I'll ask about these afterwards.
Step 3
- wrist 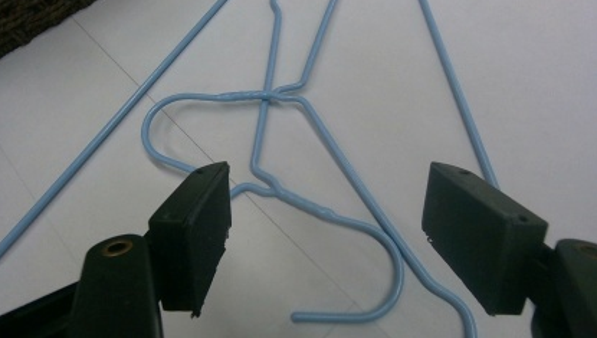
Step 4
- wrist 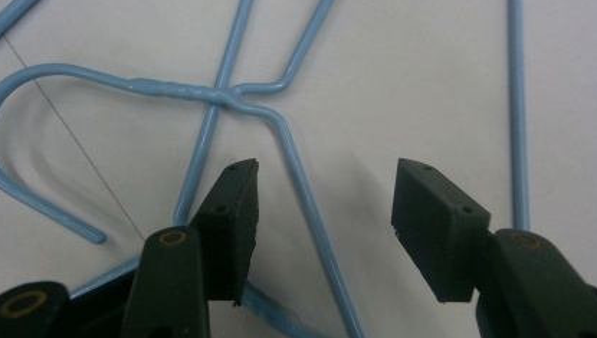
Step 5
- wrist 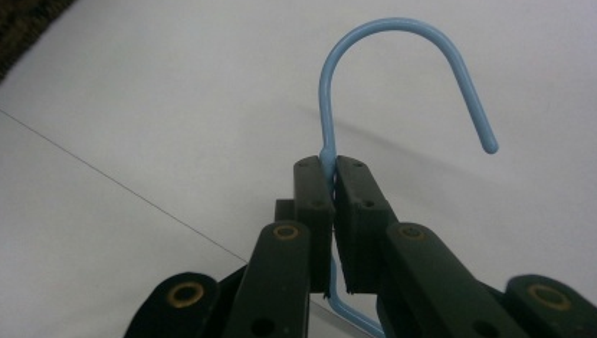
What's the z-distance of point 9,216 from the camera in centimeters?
16.2 cm
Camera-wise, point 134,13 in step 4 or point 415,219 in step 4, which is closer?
Point 415,219 in step 4
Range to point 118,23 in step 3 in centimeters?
23.9 cm
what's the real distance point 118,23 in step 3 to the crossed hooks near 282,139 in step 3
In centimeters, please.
16.7 cm
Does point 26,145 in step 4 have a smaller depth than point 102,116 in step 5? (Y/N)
Y
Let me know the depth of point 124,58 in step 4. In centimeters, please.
12.0 cm
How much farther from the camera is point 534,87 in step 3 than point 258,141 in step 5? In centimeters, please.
3.3 cm
